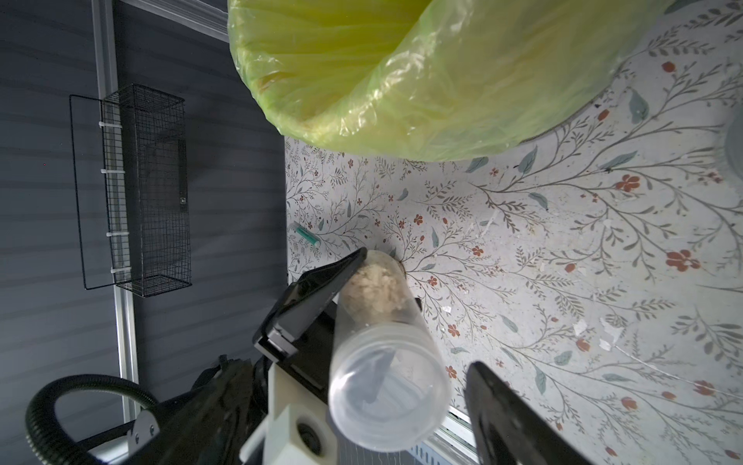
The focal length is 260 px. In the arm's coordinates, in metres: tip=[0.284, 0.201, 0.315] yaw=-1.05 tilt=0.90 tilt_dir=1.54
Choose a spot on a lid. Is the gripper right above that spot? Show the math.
Lid: at (408, 409)
Where the gripper would land: (389, 361)
Gap right in the image ≈ 0.005 m
Gap up in the image ≈ -0.020 m
Image right, in the arm's axes = (cos(yaw), sin(yaw)) = (cos(-1.05), sin(-1.05)) = (0.498, -0.867)
Image up, in the arm's axes = (-sin(yaw), cos(yaw)) = (0.867, 0.498)
Move = gap right * image right + gap up * image up = 0.005 * (0.498, -0.867) + (-0.020) * (0.867, 0.498) = (-0.015, -0.014) m
New position = tip + move = (0.284, 0.201) + (-0.015, -0.014) = (0.269, 0.187) m
Distance to move = sqrt((-0.015)^2 + (-0.014)^2) = 0.021 m
Lined up (within 0.02 m)? 0.021 >= 0.02, so no
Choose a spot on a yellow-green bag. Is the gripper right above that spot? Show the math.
Yellow-green bag: at (416, 80)
Where the gripper would land: (389, 361)
Gap right in the image ≈ 0.011 m
Gap up in the image ≈ 0.101 m
Image right, in the arm's axes = (cos(yaw), sin(yaw)) = (cos(-1.05), sin(-1.05)) = (0.498, -0.867)
Image up, in the arm's axes = (-sin(yaw), cos(yaw)) = (0.867, 0.498)
Move = gap right * image right + gap up * image up = 0.011 * (0.498, -0.867) + 0.101 * (0.867, 0.498) = (0.093, 0.041) m
New position = tip + move = (0.284, 0.201) + (0.093, 0.041) = (0.377, 0.242) m
Distance to move = sqrt(0.093^2 + 0.041^2) = 0.102 m
Lined up (within 0.02 m)? 0.102 >= 0.02, so no
